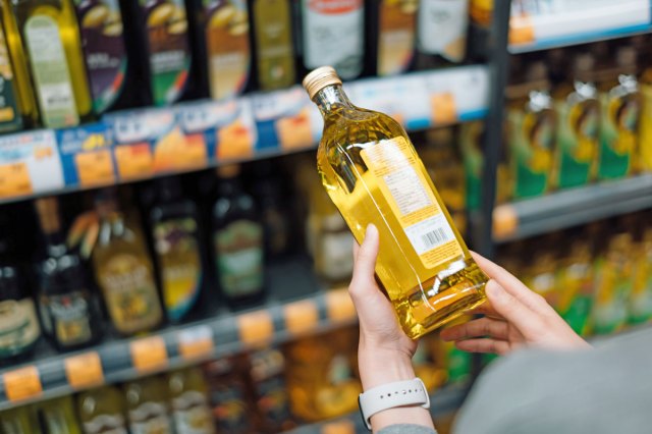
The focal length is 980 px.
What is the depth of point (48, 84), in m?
1.088
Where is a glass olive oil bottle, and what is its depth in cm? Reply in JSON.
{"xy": [393, 209], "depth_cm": 92.5}
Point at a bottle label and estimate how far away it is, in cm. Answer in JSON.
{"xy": [413, 200], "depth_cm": 92.6}
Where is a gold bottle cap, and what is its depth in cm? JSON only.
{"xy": [320, 79], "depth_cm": 91.2}
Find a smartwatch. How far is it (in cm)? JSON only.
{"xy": [392, 397], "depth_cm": 90.4}
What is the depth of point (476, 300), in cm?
97.8
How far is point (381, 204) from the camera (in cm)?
93.2
